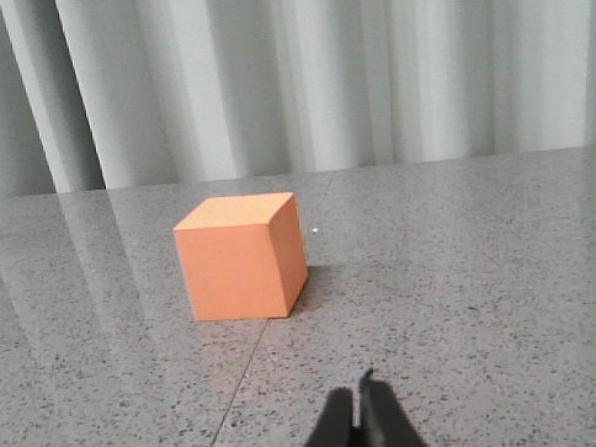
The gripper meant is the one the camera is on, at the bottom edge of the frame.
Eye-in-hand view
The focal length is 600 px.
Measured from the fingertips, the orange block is 25.5 centimetres away.
